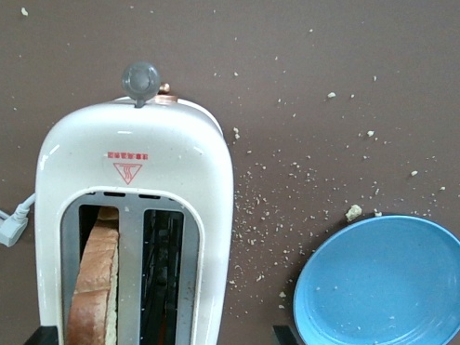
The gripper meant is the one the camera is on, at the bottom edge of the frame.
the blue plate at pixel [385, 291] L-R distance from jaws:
235 mm to the right.
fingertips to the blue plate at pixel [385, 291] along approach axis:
241 mm.
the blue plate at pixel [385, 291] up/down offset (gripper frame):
67 mm down.
